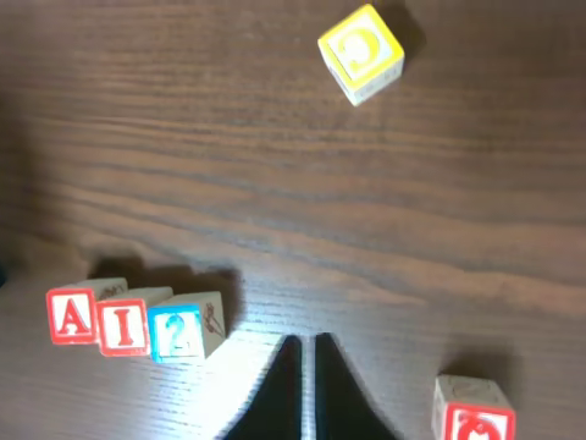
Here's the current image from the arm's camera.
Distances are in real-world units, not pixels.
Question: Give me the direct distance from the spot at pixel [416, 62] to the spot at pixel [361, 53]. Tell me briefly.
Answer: Around 4.1 cm.

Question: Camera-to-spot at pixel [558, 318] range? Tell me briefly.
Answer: The spot at pixel [558, 318] sits about 19.4 cm away.

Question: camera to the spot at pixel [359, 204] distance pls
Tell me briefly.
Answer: Estimated at 21.3 cm.

